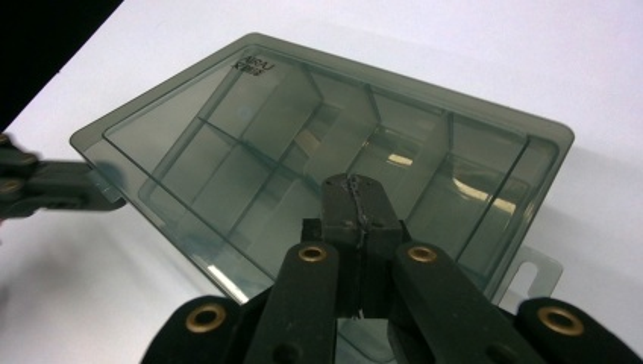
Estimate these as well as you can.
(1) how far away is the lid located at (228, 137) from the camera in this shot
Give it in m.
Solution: The lid located at (228, 137) sits about 0.202 meters away.
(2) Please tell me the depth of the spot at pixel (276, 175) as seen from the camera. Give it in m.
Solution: Approximately 0.226 meters.
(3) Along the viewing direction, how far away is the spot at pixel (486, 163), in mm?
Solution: I'd estimate 177 millimeters.
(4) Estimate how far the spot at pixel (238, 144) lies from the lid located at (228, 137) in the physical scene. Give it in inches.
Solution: roughly 0.4 inches
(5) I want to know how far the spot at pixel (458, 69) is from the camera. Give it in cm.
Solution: 21.2 centimeters from the camera.
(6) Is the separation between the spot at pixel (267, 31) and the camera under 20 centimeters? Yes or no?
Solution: No.
